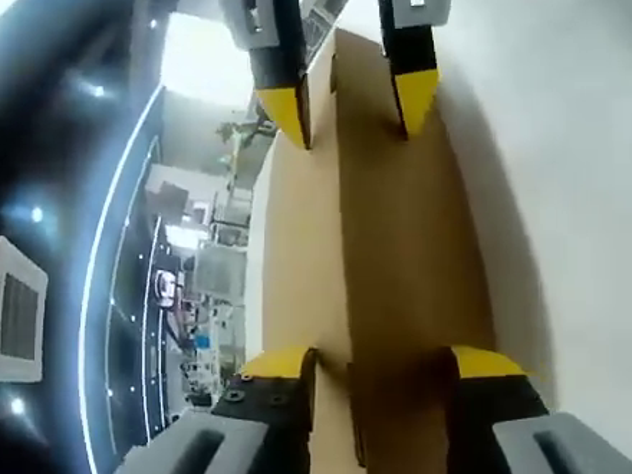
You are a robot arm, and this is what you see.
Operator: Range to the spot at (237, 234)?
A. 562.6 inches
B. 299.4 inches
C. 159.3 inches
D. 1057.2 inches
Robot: C.
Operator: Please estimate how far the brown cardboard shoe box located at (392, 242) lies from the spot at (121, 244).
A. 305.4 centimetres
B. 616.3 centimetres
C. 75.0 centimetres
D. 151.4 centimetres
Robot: B.
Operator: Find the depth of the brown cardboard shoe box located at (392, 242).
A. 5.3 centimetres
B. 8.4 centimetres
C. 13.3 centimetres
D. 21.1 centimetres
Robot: C.
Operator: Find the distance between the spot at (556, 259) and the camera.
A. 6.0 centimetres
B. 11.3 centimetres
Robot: B.
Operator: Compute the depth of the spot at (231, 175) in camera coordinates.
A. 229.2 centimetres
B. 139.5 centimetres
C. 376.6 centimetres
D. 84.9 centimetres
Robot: C.
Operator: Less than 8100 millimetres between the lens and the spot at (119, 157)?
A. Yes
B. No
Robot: A.
